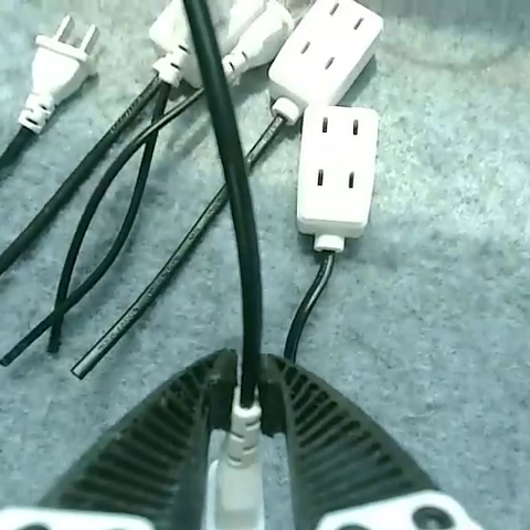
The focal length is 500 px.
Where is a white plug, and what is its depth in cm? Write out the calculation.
Position in the image: (326, 52)
Edge pixels: (290, 38), (352, 82)
Span in the image = sqrt((352 - 290)^2 + (82 - 38)^2) = 76 px
Actual span: about 3.1 cm
Depth = focal length * actual span / span in the image = 500 * 3.1 / 76 = 20.4 cm
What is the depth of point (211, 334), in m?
0.196
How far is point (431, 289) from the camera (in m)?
0.202
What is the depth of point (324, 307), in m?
0.199
